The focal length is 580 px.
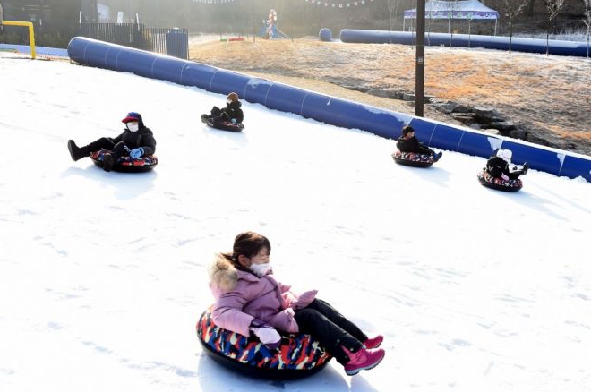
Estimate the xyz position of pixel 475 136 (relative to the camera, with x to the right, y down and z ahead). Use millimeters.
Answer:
(4569, -1515, 14731)

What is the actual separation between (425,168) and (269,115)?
17.7 feet

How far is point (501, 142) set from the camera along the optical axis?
1441 centimetres

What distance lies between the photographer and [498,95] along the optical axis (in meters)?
22.2

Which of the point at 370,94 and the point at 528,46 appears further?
the point at 528,46

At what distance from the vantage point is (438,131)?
15.1 m

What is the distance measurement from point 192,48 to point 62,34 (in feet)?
22.1

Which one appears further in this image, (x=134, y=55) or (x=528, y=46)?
(x=528, y=46)

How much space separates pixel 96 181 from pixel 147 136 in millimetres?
1144

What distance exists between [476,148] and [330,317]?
1117 centimetres

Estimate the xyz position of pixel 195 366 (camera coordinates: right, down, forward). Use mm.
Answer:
(-781, 1335, 4599)

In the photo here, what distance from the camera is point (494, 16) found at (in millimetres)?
36955

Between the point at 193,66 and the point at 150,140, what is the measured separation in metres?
9.71

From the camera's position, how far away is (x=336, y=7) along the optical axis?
58.1 metres

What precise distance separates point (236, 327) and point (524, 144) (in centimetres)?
1192

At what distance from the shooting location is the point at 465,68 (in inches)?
999

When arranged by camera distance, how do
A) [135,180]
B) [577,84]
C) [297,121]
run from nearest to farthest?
[135,180]
[297,121]
[577,84]

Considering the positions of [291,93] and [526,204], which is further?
[291,93]

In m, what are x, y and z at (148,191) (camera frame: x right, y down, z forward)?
(-2.15, -0.07, 8.56)

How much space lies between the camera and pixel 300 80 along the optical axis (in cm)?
2271

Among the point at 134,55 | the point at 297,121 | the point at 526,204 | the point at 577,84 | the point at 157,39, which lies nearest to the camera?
the point at 526,204

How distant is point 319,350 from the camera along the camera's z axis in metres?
4.47

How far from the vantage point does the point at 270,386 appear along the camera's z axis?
14.5 feet
